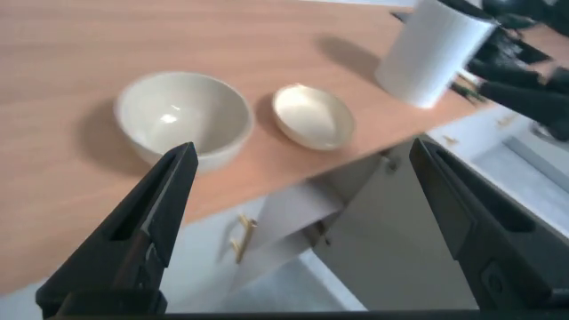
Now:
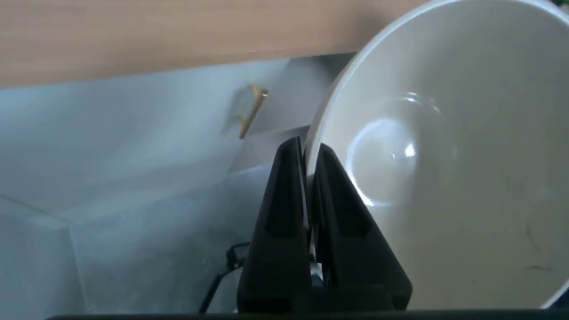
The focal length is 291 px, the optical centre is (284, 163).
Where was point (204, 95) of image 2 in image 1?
[200, 237]
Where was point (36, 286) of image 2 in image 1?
out of view
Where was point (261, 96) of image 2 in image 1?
[251, 226]
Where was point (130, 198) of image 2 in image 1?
out of view
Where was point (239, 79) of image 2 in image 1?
[228, 217]
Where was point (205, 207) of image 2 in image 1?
out of view
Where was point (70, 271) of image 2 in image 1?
out of view
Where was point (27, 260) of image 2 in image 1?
out of view
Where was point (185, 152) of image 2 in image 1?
[185, 288]
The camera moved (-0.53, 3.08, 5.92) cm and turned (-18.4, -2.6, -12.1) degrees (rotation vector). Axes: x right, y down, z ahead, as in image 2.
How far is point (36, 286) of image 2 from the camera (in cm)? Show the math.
In image 1: out of view, so can't triangulate
Estimated depth ≈ 58.4 cm
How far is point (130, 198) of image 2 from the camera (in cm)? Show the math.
In image 1: out of view, so can't triangulate
Estimated depth ≈ 72.5 cm
